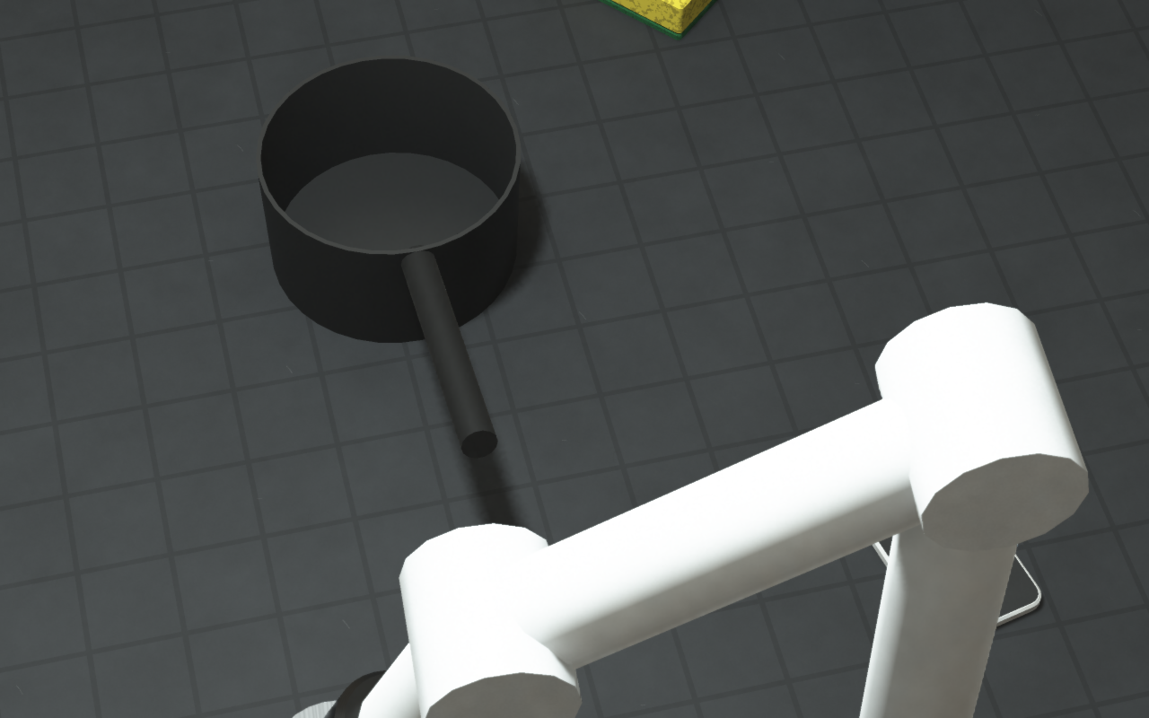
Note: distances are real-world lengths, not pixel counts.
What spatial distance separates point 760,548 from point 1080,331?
2.728ft

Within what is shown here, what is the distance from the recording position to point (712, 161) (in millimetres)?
1734

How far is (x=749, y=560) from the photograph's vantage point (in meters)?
0.871

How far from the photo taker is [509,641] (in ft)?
2.928

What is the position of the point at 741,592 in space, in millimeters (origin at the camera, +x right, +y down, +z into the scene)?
(59, 83, 883)

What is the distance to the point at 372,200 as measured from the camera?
170.1 centimetres

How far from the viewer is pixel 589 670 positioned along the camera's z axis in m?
1.491

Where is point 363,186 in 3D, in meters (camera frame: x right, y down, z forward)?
(-0.144, -0.118, 1.709)

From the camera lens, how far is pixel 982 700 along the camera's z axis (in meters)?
1.484

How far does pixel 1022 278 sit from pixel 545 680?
859 millimetres

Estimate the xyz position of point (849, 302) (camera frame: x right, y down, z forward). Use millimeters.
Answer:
(183, -38, 1662)

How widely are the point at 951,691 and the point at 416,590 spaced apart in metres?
0.214

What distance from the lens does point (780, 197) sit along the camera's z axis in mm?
1715

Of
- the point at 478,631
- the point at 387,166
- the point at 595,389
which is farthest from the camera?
the point at 387,166

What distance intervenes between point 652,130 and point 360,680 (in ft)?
2.736

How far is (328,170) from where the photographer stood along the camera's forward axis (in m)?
1.716

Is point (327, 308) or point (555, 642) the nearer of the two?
point (555, 642)

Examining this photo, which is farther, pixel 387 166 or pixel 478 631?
pixel 387 166

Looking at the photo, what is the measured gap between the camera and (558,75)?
1.779 metres

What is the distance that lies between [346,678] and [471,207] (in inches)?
14.51

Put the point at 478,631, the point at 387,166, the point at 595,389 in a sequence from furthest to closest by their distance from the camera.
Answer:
1. the point at 387,166
2. the point at 595,389
3. the point at 478,631

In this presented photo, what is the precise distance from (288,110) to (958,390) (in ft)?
2.891
